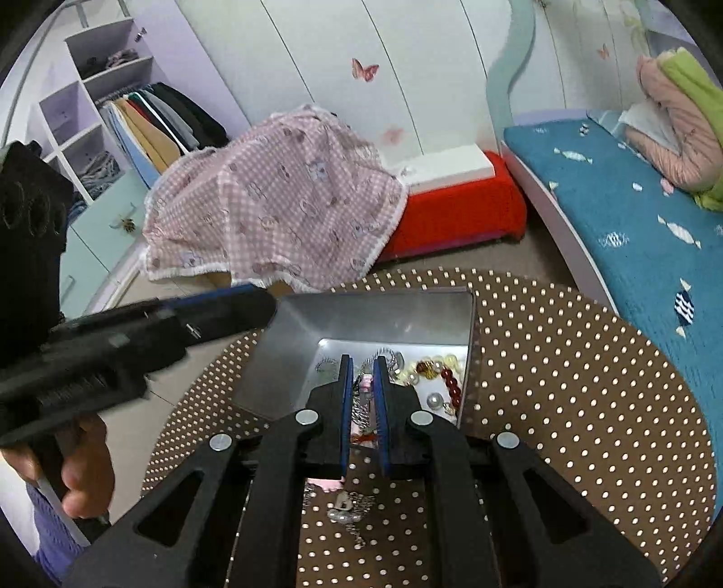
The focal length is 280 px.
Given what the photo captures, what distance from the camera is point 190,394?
0.931 feet

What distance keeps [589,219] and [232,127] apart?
1481mm

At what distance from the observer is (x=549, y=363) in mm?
158

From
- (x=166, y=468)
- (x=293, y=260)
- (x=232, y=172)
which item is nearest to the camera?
(x=166, y=468)

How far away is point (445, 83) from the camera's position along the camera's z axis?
0.927 meters

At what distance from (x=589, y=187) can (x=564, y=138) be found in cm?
40.3

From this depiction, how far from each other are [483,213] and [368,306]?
1042mm

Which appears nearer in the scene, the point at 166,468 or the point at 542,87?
the point at 166,468

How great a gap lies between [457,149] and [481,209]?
13.79 inches

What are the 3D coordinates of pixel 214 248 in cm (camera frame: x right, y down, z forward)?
(-48.3, -15.6, 82.8)

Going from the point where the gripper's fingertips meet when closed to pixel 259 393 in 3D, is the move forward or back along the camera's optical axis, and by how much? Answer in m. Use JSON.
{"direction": "forward", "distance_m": 0.047}

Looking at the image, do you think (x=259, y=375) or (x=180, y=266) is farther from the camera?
(x=180, y=266)

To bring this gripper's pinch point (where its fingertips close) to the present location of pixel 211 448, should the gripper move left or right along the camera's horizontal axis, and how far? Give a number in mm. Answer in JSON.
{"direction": "left", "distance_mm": 42}

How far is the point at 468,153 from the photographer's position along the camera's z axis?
1049mm

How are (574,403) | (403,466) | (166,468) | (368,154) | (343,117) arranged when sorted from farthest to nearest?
(343,117) → (368,154) → (166,468) → (574,403) → (403,466)

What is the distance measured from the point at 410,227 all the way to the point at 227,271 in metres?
0.731

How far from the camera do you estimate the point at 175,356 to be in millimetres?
78

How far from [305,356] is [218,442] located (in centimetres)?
16.7

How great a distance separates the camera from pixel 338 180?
98.8cm

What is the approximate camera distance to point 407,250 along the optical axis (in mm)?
1220

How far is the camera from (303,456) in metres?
0.068

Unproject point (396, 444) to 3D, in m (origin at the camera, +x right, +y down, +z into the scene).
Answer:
(0.010, 0.043, 0.072)

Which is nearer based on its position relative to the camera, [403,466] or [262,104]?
[403,466]

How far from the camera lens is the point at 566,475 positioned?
0.105 metres

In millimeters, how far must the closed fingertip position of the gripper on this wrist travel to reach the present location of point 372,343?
100

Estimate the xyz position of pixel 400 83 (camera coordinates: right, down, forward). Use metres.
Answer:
(0.175, -0.927, 0.959)

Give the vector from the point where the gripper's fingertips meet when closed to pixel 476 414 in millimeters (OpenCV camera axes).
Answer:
(75, 42, 31)
